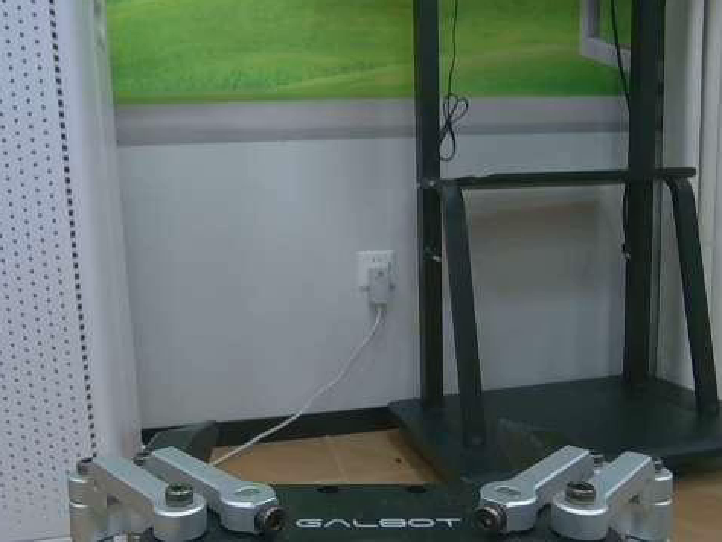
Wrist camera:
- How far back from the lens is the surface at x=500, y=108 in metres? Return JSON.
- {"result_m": 1.43}
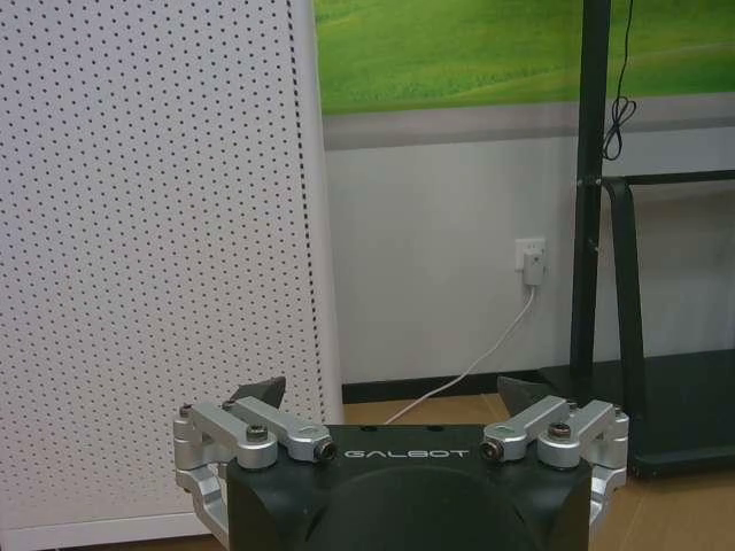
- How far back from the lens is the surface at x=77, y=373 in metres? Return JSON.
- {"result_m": 0.67}
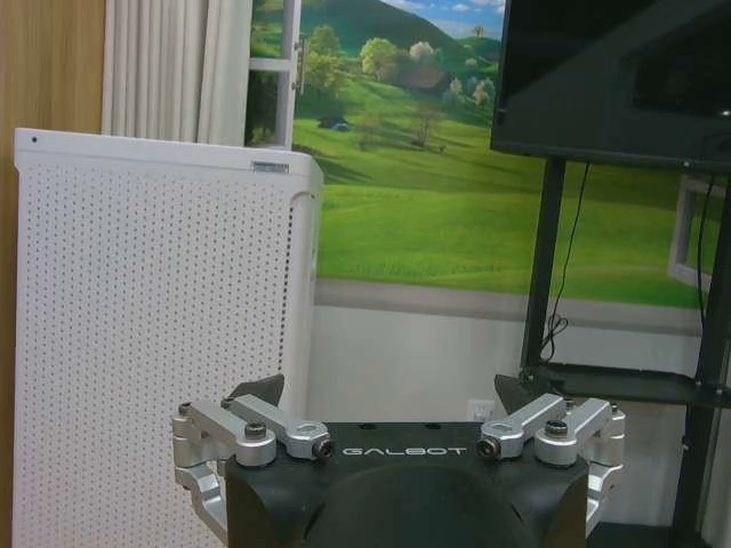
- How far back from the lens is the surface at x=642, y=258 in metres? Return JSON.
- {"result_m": 1.34}
